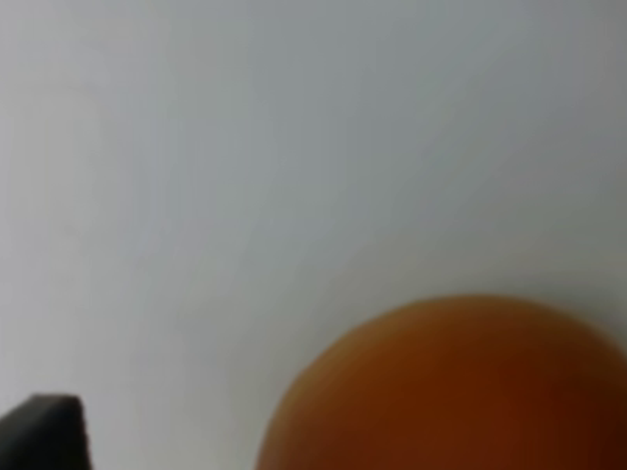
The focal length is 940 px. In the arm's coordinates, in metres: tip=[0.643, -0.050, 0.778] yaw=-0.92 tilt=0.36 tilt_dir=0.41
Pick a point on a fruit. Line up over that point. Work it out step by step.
Fruit: pixel (471, 436)
Spot straight below the gripper: (426, 385)
Gap right in the picture ≈ 0.007 m
Gap up in the picture ≈ -0.007 m
Picture right, in the arm's axes = (cos(yaw), sin(yaw)) = (cos(-0.92), sin(-0.92)) = (0.606, -0.796)
Picture up, in the arm's axes = (-sin(yaw), cos(yaw)) = (0.796, 0.606)
Move = gap right · picture right + gap up · picture up = 0.007 · (0.606, -0.796) + (-0.007) · (0.796, 0.606) = (-0.001, -0.010) m
New position = tip + move = (0.643, -0.050) + (-0.001, -0.010) = (0.642, -0.060) m
Distance to move = √((-0.001)² + (-0.010)²) = 0.010 m
Lined up before moving (within 0.02 m)? 0.010 < 0.02, so yes
